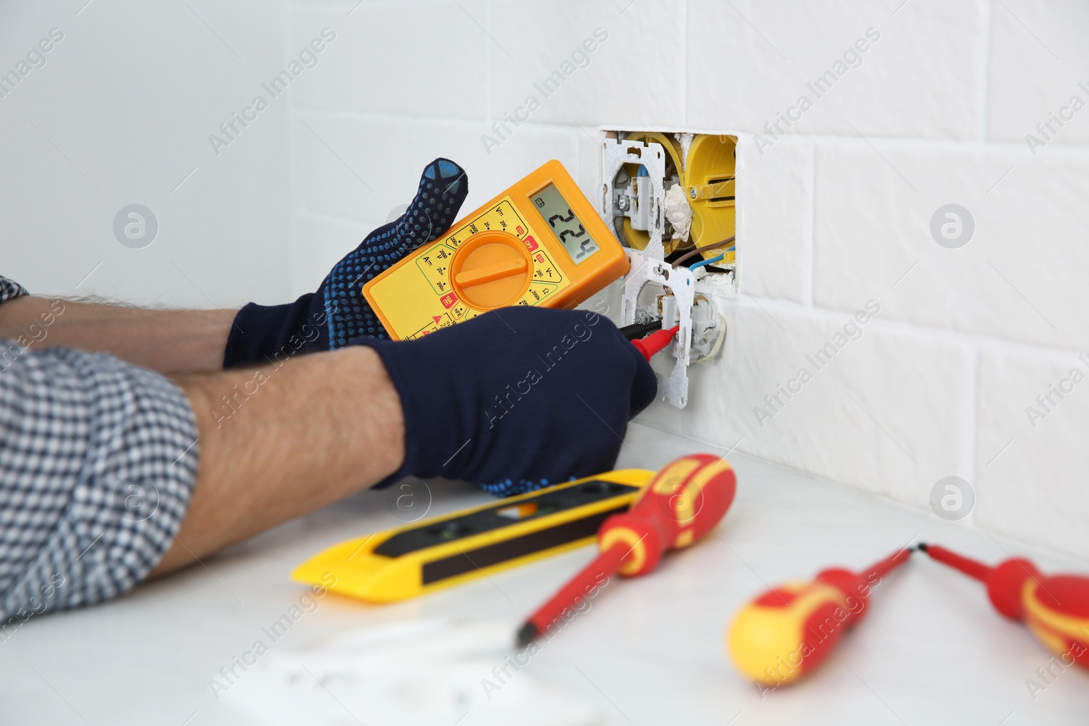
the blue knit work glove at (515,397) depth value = 0.692 meters
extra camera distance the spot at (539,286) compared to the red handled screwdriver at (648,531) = 0.181 meters
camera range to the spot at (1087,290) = 0.633 meters
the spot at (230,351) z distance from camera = 0.855 meters
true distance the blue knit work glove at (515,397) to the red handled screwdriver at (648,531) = 0.110 meters
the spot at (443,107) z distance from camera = 1.005 meters
